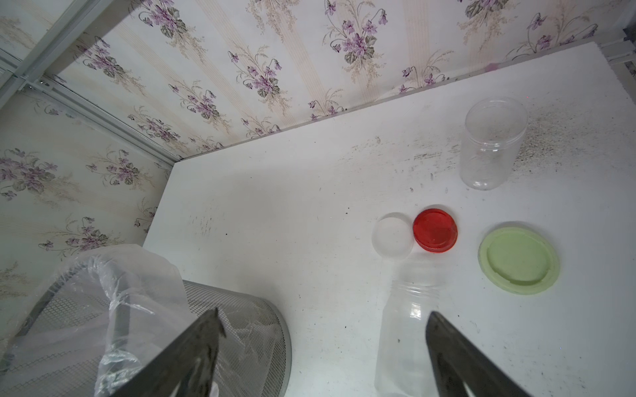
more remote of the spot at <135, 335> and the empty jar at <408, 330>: The empty jar at <408, 330>
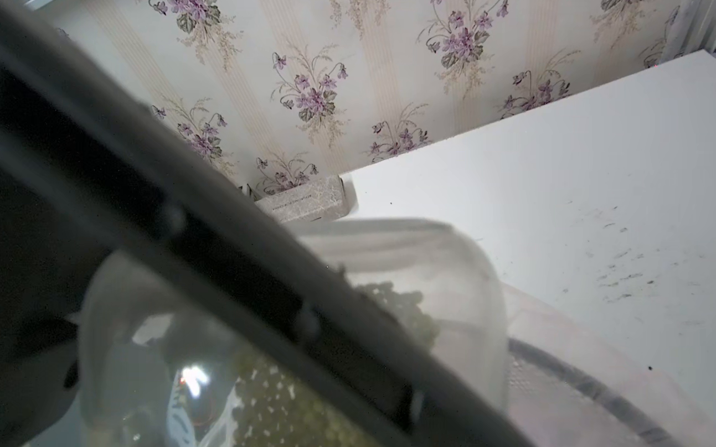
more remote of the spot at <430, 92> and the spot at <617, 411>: The spot at <430, 92>
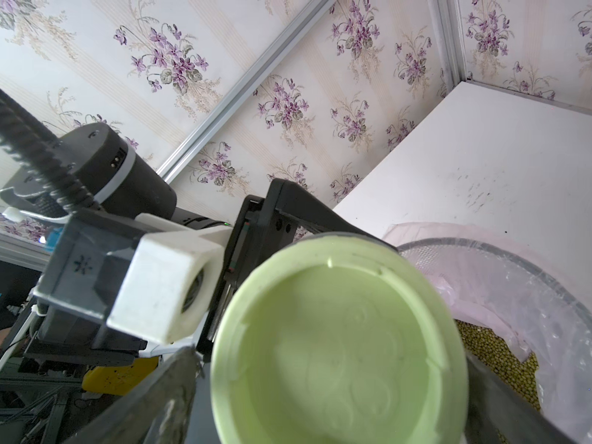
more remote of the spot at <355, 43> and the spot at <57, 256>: The spot at <355, 43>
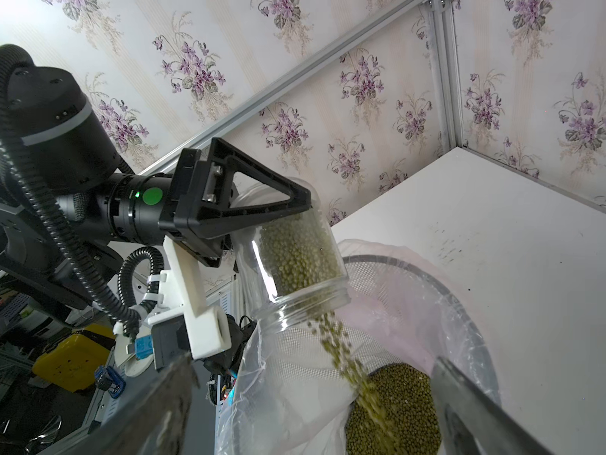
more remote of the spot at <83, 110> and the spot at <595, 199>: The spot at <595, 199>
